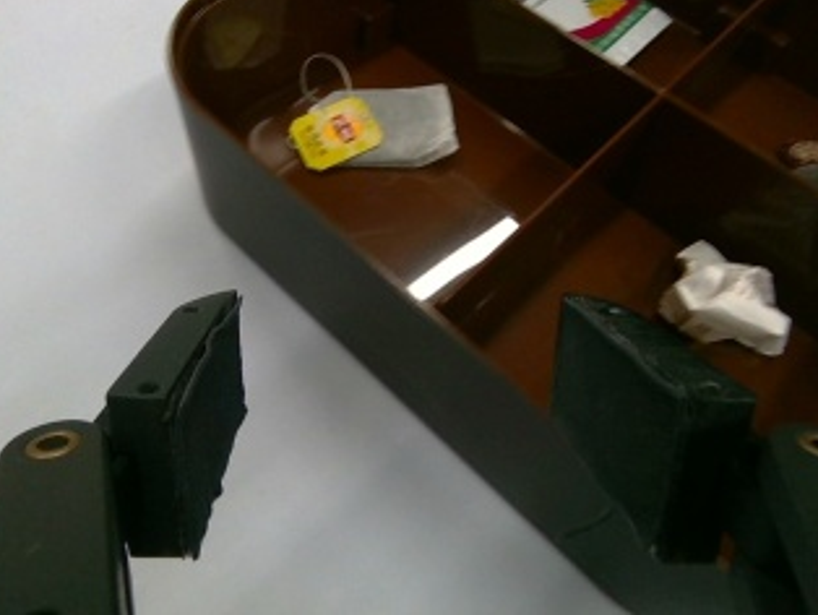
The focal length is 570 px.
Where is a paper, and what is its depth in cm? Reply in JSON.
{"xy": [725, 295], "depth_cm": 17.2}
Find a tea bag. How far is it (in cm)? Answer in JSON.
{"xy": [379, 128], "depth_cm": 22.5}
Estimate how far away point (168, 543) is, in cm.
7.0
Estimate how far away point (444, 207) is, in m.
0.22
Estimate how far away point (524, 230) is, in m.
0.16
